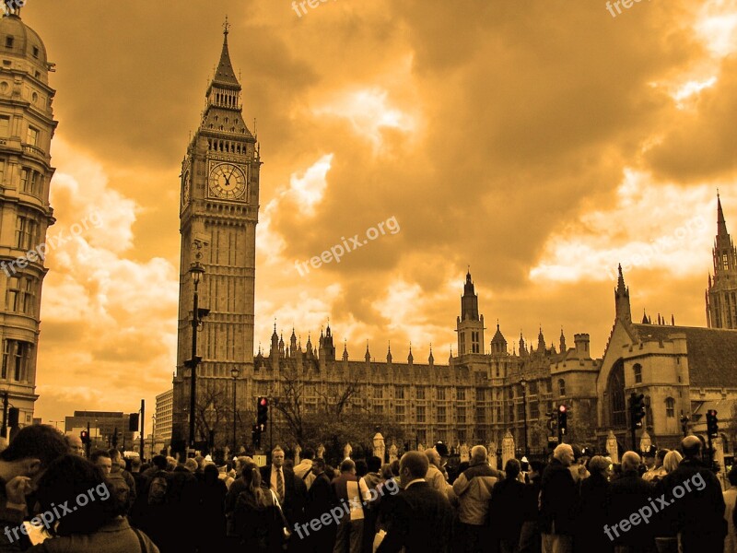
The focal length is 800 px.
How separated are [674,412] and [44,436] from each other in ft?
249

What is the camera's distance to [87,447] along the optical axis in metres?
43.8

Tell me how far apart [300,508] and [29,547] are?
372 inches

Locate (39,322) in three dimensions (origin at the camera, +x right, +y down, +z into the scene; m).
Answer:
(-13.71, 1.90, 33.31)

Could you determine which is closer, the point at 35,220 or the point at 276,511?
the point at 276,511

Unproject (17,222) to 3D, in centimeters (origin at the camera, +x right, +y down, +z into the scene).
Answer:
(-1387, -213, 3158)

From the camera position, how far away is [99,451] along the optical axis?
10.9 meters

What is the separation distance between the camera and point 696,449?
1039 centimetres

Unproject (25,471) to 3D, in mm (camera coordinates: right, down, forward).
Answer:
(-1985, 1127, 4629)

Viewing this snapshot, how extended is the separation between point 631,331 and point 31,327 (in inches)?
2408

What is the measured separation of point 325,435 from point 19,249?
4681cm

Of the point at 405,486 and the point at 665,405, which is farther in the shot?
the point at 665,405

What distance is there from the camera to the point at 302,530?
42.4ft

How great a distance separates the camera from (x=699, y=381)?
78.5 meters

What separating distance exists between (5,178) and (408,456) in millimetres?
28182

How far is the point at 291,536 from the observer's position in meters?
12.9

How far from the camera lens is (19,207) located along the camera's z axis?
104 ft

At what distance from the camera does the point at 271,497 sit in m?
11.3

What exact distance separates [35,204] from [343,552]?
82.0 feet

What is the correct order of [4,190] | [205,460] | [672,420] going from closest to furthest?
[205,460]
[4,190]
[672,420]

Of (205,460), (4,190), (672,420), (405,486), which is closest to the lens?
(405,486)

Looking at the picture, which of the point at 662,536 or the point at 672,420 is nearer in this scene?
the point at 662,536

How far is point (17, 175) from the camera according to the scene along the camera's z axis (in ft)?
104
